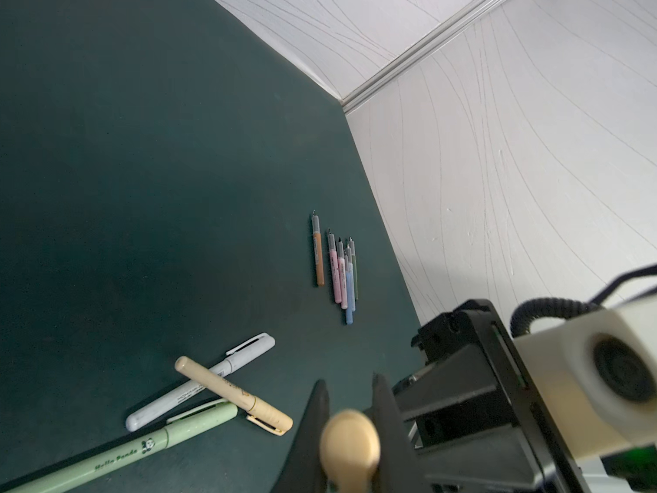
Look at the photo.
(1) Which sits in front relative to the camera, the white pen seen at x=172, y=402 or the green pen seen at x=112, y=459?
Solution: The green pen
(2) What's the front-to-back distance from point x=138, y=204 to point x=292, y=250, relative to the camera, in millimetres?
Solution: 148 mm
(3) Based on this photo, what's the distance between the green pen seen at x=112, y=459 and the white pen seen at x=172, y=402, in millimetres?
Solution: 43 mm
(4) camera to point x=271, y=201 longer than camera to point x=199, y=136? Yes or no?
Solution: Yes
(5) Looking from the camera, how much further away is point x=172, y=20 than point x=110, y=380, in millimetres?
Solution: 167 mm
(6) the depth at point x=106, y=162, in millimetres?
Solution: 257 mm
